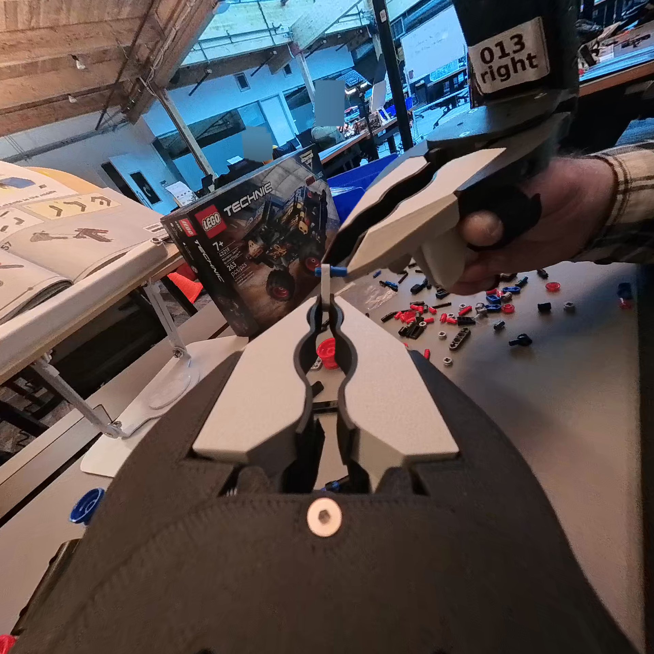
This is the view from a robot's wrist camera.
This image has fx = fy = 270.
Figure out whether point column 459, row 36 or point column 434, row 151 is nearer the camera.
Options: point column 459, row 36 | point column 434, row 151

point column 434, row 151

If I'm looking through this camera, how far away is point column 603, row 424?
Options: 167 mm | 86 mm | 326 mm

167 mm

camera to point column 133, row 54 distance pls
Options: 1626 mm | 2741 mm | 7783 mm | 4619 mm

4619 mm

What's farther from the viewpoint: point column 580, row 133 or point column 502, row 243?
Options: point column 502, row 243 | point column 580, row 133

point column 580, row 133

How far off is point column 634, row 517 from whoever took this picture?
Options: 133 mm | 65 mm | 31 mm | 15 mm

133 mm

